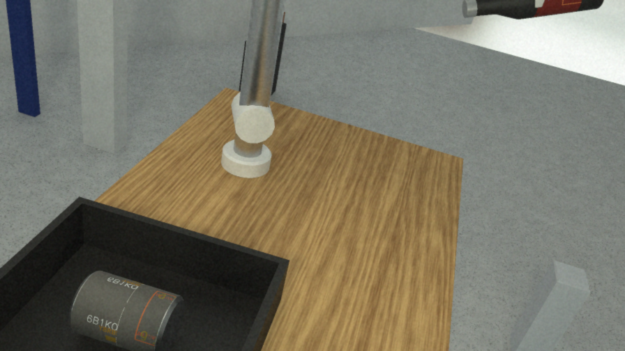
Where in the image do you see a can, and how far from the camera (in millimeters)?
(126, 313), 600 millimeters

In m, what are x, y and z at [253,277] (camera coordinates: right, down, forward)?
(-0.079, 0.137, 0.728)

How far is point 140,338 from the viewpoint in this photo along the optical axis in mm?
597

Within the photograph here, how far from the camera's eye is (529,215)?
8.182ft

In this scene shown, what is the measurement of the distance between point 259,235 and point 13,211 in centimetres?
138.9

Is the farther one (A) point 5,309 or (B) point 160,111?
(B) point 160,111

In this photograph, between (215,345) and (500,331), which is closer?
(215,345)

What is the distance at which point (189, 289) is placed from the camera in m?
0.734

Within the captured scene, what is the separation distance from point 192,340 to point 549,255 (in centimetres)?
195.4

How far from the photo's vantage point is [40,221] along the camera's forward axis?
1858 millimetres

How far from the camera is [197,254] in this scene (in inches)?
28.73

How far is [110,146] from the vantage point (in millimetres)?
2256

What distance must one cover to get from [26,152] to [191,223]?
5.354 feet

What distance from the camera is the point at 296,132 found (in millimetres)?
1167

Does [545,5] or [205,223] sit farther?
[545,5]

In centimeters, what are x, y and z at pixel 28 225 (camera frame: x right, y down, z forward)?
(-95.5, 16.8, 183.4)

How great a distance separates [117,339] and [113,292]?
2.02 inches

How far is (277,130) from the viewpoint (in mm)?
1158
